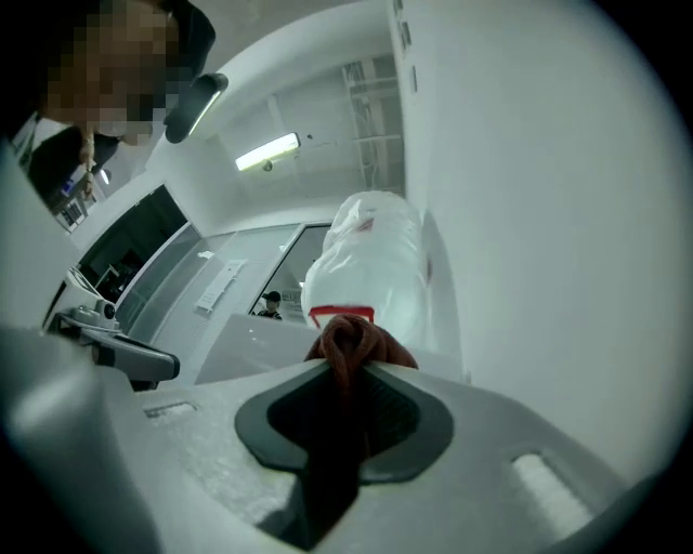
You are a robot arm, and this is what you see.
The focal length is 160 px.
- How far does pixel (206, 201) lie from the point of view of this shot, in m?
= 2.480
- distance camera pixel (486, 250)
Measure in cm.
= 10.6
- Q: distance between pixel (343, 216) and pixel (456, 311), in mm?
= 324
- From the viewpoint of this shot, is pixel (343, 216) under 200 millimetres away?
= no
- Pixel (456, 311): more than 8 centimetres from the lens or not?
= yes
